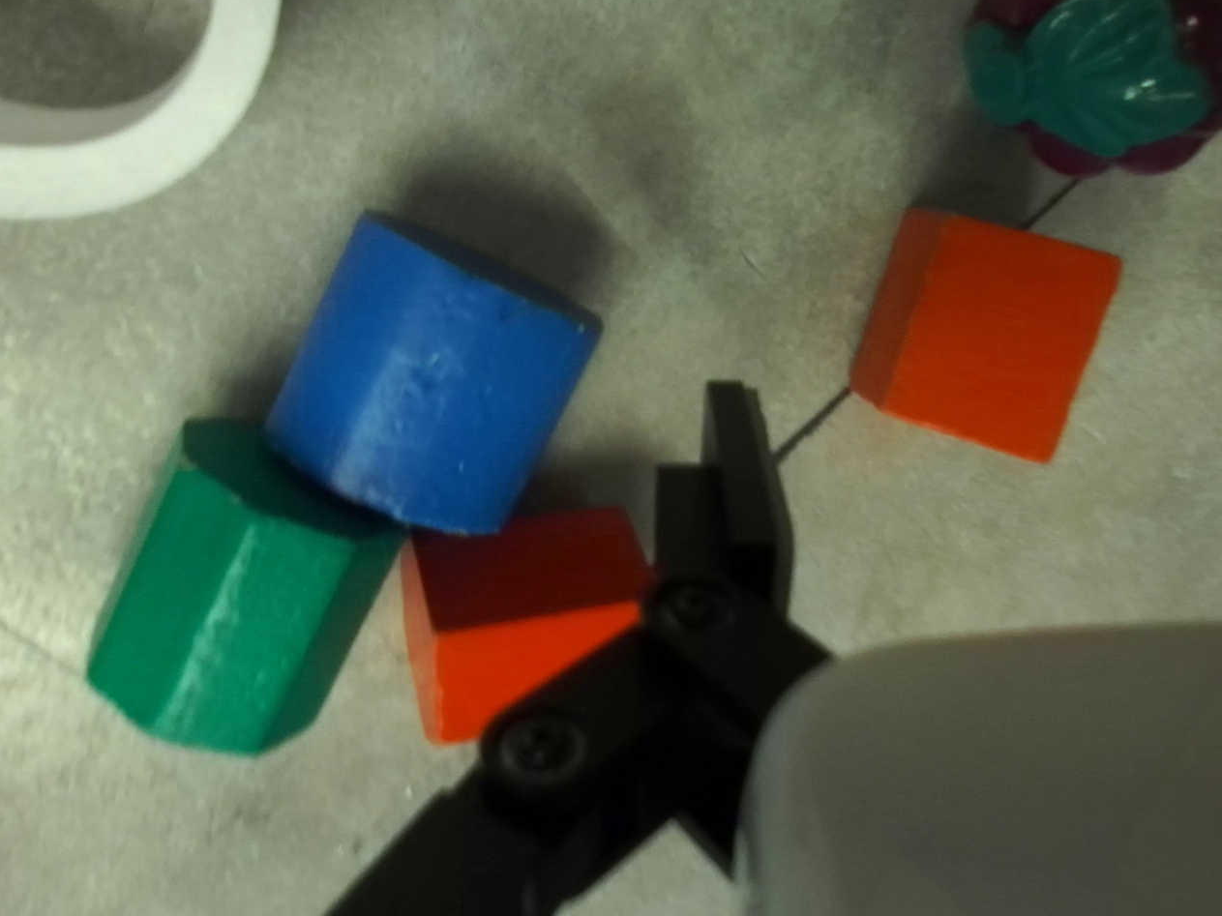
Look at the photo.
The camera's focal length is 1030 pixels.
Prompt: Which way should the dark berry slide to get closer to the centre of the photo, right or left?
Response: left

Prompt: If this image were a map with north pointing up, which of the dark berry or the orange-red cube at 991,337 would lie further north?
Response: the dark berry

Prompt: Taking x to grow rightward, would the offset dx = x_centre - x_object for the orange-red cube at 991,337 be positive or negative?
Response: negative

